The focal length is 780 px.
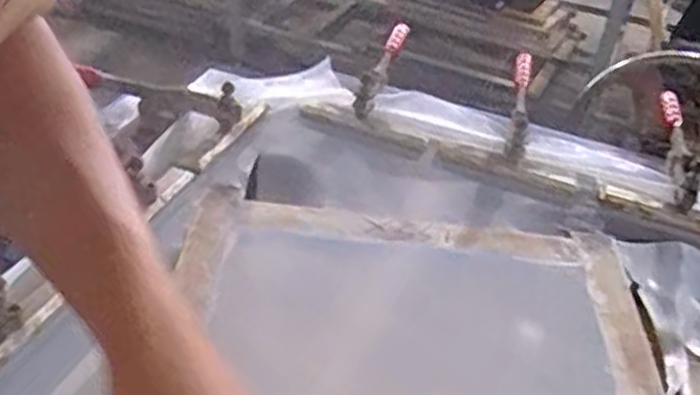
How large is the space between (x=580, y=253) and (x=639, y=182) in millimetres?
120

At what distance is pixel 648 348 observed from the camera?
0.634 m

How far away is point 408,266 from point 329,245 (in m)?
0.075

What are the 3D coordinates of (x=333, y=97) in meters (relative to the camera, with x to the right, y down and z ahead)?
(-0.017, -0.108, 0.847)

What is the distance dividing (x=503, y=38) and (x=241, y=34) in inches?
31.91

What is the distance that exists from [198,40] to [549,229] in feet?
6.390

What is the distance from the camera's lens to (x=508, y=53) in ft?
7.563

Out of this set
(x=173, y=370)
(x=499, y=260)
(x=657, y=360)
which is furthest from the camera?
(x=499, y=260)

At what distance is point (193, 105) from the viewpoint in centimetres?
78.8

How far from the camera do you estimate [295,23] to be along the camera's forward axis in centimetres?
245.1

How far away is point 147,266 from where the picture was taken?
1.083 feet

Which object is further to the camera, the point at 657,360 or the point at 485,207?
the point at 485,207

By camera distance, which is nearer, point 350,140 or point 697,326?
point 697,326

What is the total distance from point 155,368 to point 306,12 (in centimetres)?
257.9

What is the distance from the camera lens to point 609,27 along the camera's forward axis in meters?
2.493

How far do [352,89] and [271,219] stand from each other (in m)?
0.198

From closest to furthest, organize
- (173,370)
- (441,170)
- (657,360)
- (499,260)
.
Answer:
(173,370)
(657,360)
(499,260)
(441,170)

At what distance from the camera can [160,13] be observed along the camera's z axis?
2561 millimetres

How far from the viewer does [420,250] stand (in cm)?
71.9

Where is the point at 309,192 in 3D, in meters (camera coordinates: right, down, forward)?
(-0.039, -0.005, 0.768)

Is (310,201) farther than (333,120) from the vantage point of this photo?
No

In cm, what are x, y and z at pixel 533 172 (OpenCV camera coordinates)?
(18.9, -2.5, 80.3)

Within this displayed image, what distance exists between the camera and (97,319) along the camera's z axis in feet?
1.102
